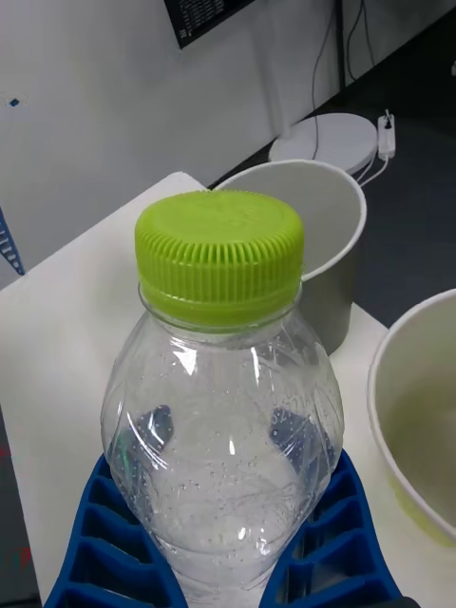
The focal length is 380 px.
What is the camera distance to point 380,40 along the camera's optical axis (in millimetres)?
2211

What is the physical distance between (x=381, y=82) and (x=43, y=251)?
2.206 meters

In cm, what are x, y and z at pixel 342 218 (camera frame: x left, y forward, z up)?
(-15.0, 47.3, 11.3)

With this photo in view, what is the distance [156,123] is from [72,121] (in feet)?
1.253

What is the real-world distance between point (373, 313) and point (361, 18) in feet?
5.771

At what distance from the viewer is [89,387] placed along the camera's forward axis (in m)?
0.658

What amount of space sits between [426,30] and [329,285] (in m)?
3.001

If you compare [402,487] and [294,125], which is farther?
[294,125]

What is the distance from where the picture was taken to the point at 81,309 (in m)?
0.783

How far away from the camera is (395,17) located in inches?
85.78

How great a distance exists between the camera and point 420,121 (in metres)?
1.950

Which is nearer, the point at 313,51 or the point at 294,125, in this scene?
the point at 313,51

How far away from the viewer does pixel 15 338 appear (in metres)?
0.783

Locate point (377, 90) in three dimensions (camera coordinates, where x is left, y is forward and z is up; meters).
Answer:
(-0.928, 2.230, 1.309)

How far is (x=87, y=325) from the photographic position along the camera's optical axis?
2.458 feet

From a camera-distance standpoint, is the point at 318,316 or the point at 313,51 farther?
the point at 313,51

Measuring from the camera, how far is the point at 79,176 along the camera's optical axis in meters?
1.659

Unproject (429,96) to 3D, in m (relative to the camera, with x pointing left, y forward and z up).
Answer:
(-1.145, 2.051, 1.174)

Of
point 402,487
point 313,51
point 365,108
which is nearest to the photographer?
point 402,487

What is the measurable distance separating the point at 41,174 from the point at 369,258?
55.79 inches

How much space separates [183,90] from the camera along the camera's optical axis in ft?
5.601

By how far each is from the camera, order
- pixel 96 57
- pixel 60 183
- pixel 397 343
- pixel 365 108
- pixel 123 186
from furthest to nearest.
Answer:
pixel 365 108, pixel 123 186, pixel 60 183, pixel 96 57, pixel 397 343

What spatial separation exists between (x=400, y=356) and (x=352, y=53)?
2451 mm
